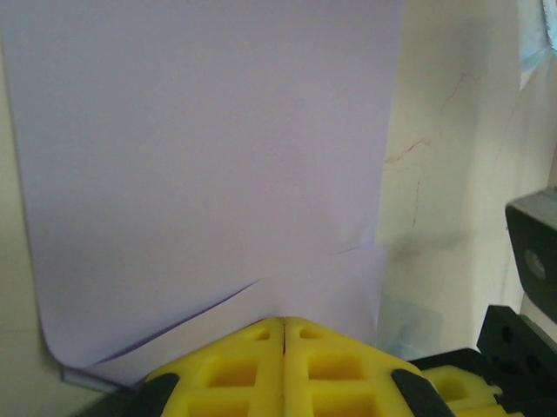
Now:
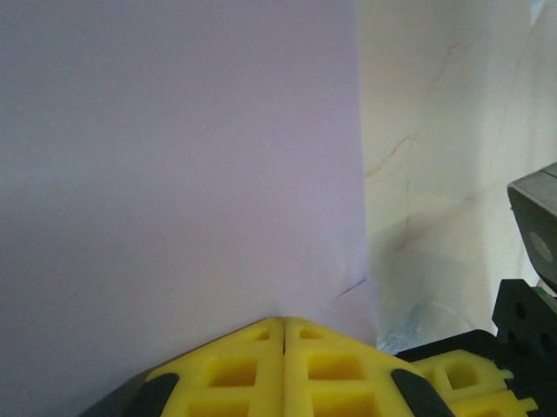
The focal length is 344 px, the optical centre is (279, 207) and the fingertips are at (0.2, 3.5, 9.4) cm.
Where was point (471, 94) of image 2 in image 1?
[474, 121]
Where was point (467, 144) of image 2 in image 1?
[467, 167]
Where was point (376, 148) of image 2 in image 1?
[398, 139]
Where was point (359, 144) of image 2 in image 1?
[385, 129]
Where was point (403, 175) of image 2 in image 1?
[416, 174]
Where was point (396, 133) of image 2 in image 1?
[414, 132]
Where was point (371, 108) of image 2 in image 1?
[398, 101]
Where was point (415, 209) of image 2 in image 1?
[422, 212]
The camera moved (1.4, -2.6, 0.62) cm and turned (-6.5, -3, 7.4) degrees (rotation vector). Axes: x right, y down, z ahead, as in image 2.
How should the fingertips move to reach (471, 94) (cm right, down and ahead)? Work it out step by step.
Match in image 1: (474, 121)
Lens distortion: small
With the camera's turn undone = (474, 121) rotated by (6.5, 3, -7.4) degrees = (491, 47)
Shift in y = 47 - 94 = -47 px
Pixels from centre = 47 - 207 = -160 px
Depth = (focal length * move down - pixels from centre * move ahead) / shift = (344 * (-2.6) - (-160) * 0.62) / (-47) = (-894.4 - (-99.2)) / (-47) = -795.2 / (-47) = 16.9 cm
Right of the camera ~ 9.6 cm
Down from the camera ~ -5.7 cm
Offset = (right, down, depth) - fingertips = (9.6, -5.7, 16.9) - (0.2, 3.5, 9.4) = (9.4, -9.2, 7.5) cm
Would closing now pinch that exact spot? no
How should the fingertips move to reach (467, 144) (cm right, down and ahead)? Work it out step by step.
Match in image 1: (467, 167)
Lens distortion: small
With the camera's turn undone = (467, 167) rotated by (6.5, 3, -7.4) degrees = (486, 98)
Shift in y = 98 - 144 = -46 px
Pixels from centre = 98 - 207 = -109 px
Depth = (focal length * move down - pixels from centre * move ahead) / shift = (344 * (-2.6) - (-109) * 0.62) / (-46) = (-894.4 - (-67.58)) / (-46) = -826.82 / (-46) = 18.0 cm
Right of the camera ~ 10.0 cm
Down from the camera ~ -3.4 cm
Offset = (right, down, depth) - fingertips = (10.0, -3.4, 18.0) - (0.2, 3.5, 9.4) = (9.8, -6.9, 8.6) cm
Would closing now pinch that exact spot? no
